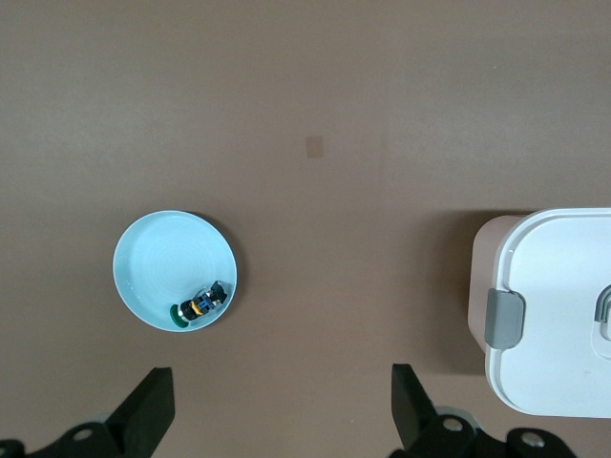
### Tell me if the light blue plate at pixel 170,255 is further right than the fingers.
No

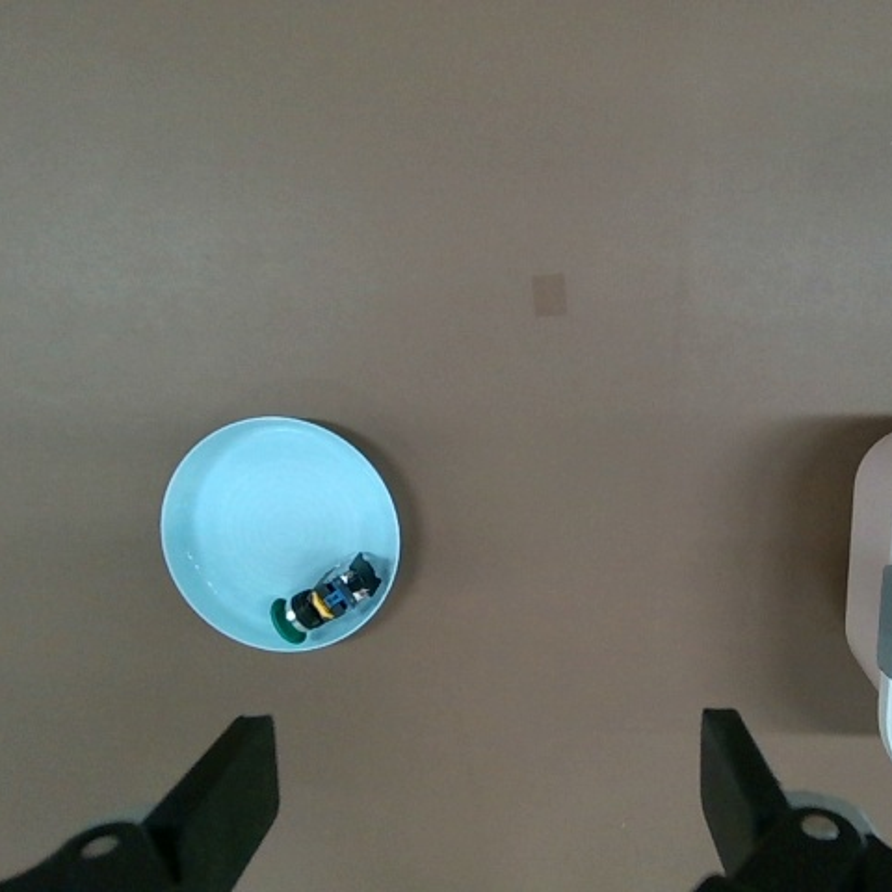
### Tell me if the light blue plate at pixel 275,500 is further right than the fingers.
No

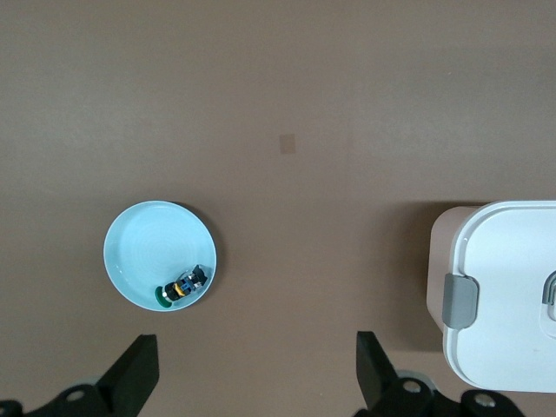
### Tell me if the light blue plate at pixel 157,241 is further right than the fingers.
No

